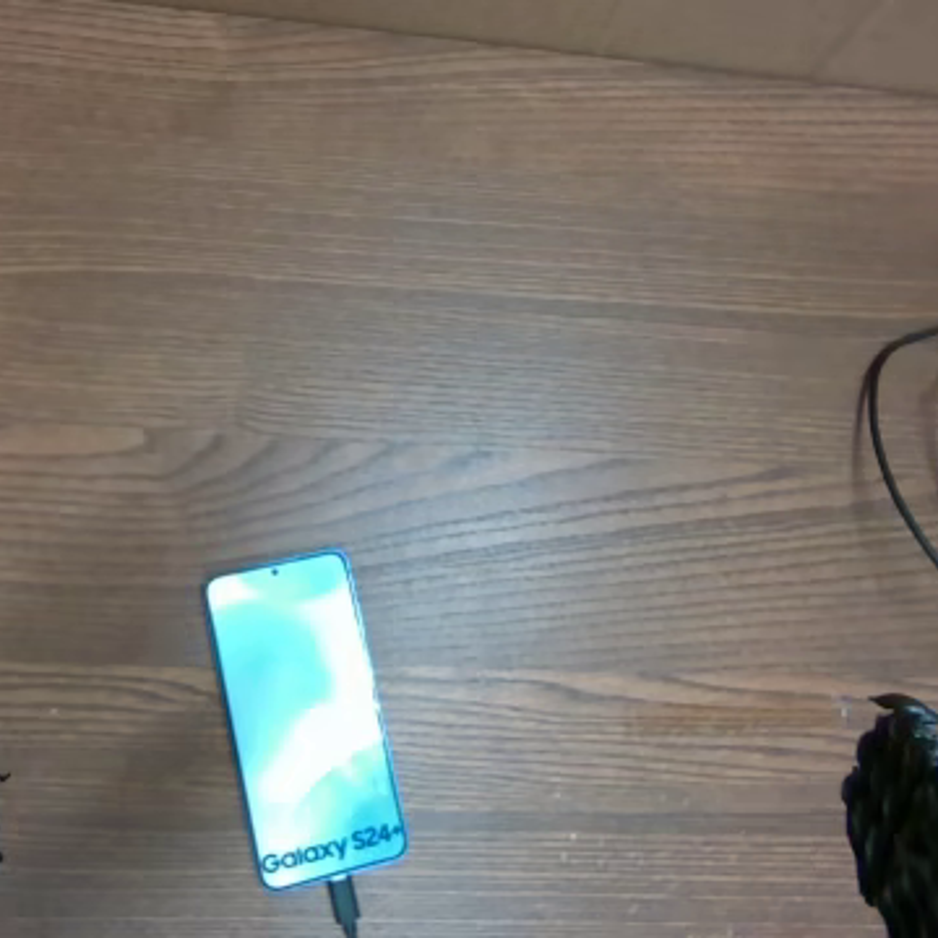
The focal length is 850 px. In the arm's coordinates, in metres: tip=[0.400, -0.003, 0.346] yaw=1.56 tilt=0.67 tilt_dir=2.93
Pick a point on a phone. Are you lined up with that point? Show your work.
Phone: at (285, 626)
Spot straight below the gripper: (287, 666)
Gap right in the image ≈ -0.001 m
Gap up in the image ≈ 0.020 m
Image right, in the arm's axes = (cos(yaw), sin(yaw)) = (cos(1.56), sin(1.56)) = (0.011, 1.000)
Image up, in the arm's axes = (-sin(yaw), cos(yaw)) = (-1.000, 0.011)
Move = gap right × image right + gap up × image up = -0.001 × (0.011, 1.000) + 0.020 × (-1.000, 0.011) = (-0.020, -0.001) m
Target = tip + move = (0.400, -0.003) + (-0.020, -0.001) = (0.380, -0.004) m
Length of the move = √((-0.020)² + (-0.001)²) = 0.02002 m
Lined up (within 0.02 m)? 0.02002 ≥ 0.02, so no
